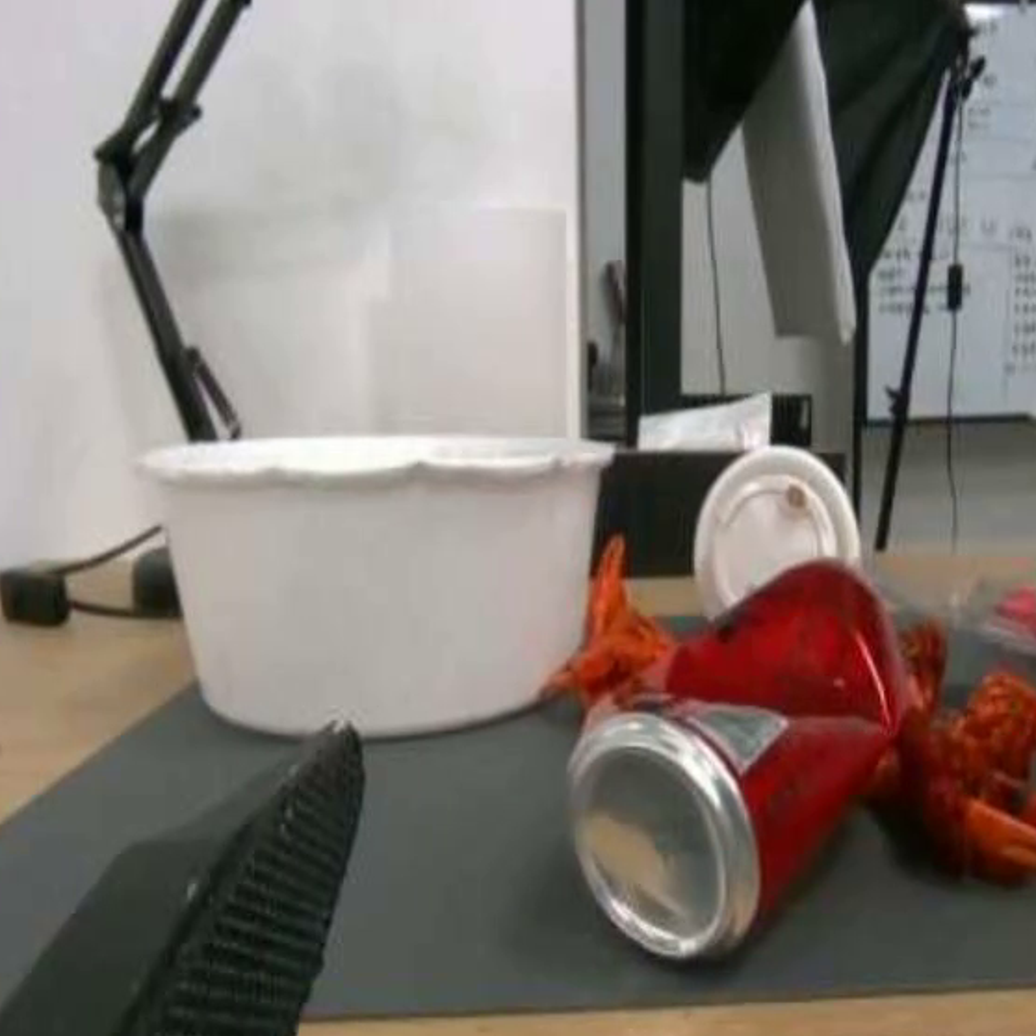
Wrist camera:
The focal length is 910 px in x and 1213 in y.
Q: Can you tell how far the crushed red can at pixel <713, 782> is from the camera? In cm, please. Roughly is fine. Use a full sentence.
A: Looking through the camera, the crushed red can at pixel <713, 782> is about 20 centimetres away.
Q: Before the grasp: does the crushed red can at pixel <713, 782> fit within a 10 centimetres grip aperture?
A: Yep
